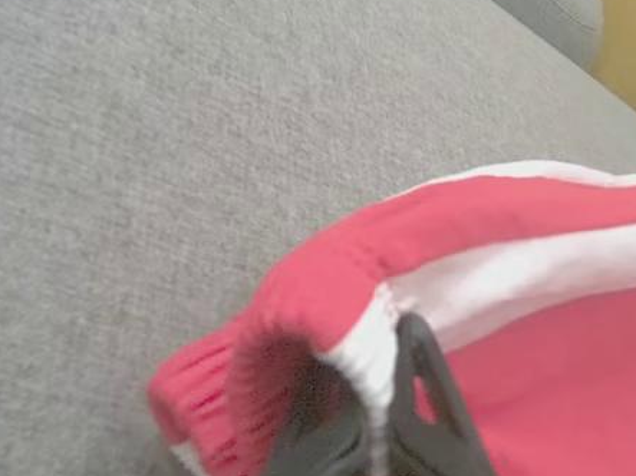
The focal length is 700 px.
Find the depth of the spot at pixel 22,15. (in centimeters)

14.8 cm.

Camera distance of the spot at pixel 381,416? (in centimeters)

8.1 cm.

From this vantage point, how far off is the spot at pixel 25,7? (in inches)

5.9 in.

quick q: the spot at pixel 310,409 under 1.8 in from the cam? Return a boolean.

False

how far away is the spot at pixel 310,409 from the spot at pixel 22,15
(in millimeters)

109 mm.

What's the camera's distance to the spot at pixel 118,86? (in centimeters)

15.4 cm.

